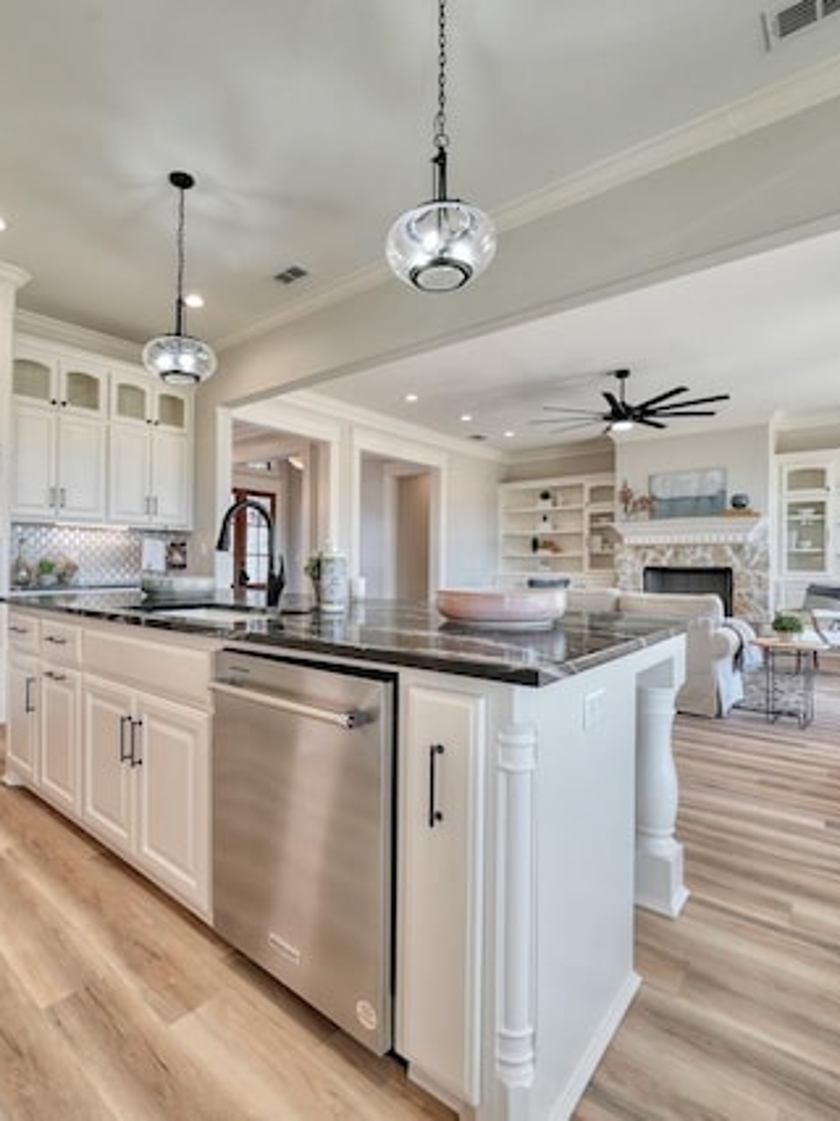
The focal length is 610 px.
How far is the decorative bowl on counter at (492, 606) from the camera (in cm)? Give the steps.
Edges: (435, 606), (566, 606)
Real size ≈ 37.1 cm
Size in pixels = 566 - 435 = 131 px
Depth = focal length × real size / size in pixels = 610 × 37.1 / 131 = 172.8 cm
